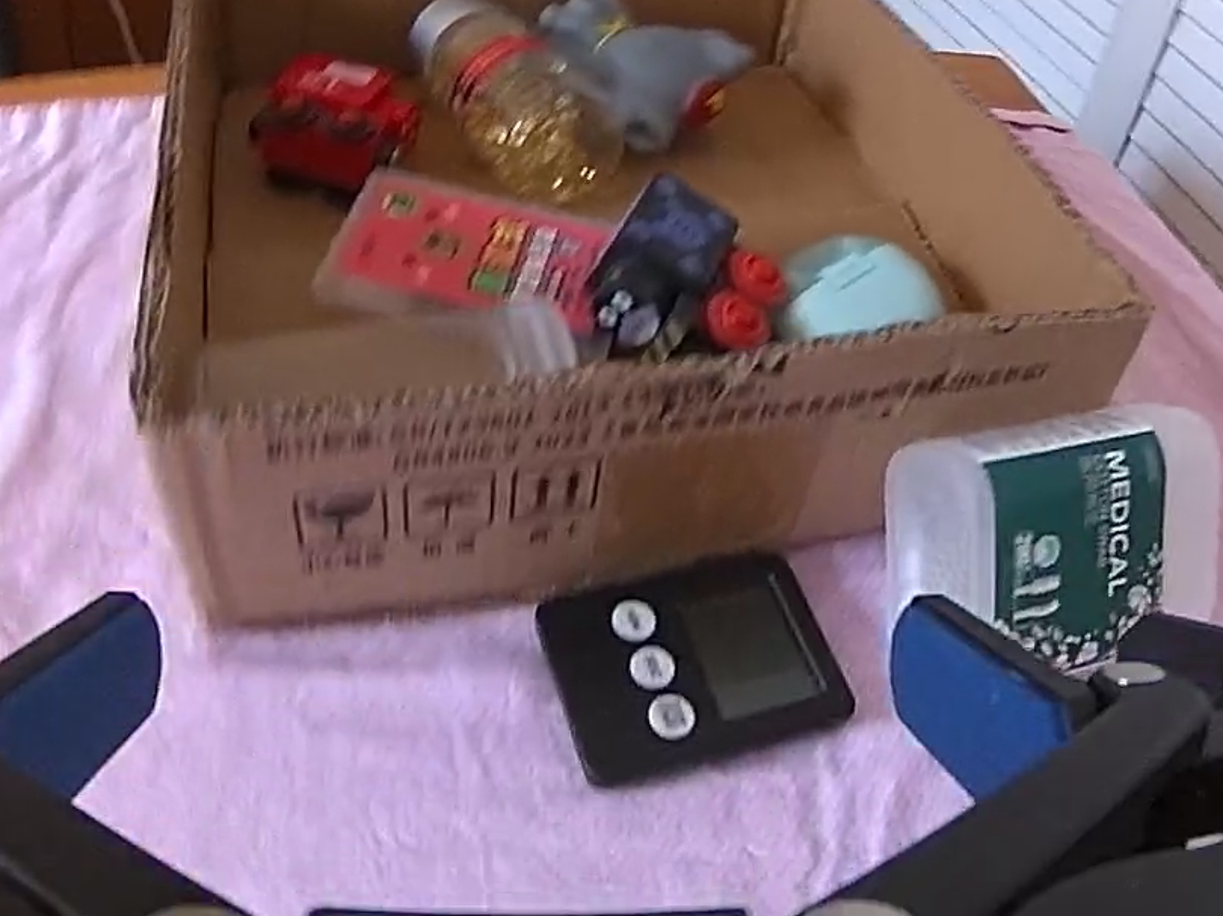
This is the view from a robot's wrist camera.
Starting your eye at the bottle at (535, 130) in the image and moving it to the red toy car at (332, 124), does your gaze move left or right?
Left
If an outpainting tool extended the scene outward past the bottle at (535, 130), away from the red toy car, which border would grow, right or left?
Right
